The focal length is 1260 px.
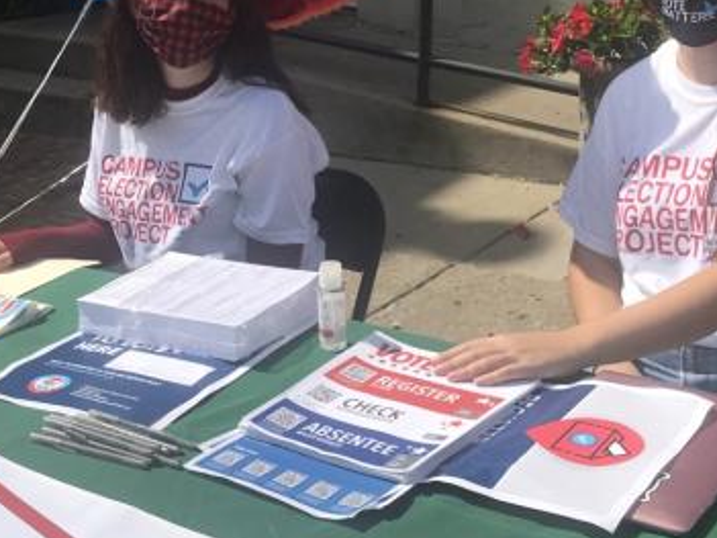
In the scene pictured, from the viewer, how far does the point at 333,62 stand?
646 cm

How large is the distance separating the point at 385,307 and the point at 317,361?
2398mm

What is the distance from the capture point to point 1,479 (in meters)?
1.53

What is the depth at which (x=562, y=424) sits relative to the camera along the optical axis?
1.66m

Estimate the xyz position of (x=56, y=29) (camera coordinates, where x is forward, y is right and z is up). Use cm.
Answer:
(717, -175, 139)

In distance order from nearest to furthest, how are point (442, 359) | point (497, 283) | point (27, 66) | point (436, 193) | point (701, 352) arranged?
point (442, 359) < point (701, 352) < point (497, 283) < point (436, 193) < point (27, 66)

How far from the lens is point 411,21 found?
6.97 metres

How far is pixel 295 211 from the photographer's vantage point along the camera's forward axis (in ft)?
8.21

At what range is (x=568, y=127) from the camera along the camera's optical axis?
544 cm

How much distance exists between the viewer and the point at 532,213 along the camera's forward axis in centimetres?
507

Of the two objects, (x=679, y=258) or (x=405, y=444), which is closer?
(x=405, y=444)

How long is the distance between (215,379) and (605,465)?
1.87ft

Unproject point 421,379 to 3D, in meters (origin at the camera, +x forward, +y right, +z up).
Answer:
(1.80, 0.09, -0.15)

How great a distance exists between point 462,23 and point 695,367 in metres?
4.83

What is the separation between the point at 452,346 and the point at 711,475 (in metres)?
0.48

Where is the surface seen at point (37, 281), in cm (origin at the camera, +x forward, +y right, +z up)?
(227, -58, -2)

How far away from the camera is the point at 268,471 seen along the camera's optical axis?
156 centimetres

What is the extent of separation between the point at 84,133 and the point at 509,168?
2.31 m

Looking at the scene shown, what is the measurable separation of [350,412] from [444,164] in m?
4.00

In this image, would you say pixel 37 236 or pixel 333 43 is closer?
pixel 37 236

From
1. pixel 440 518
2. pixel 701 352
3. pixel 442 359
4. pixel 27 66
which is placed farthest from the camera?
pixel 27 66

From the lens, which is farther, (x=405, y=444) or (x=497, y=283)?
(x=497, y=283)

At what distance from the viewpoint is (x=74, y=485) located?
5.02ft
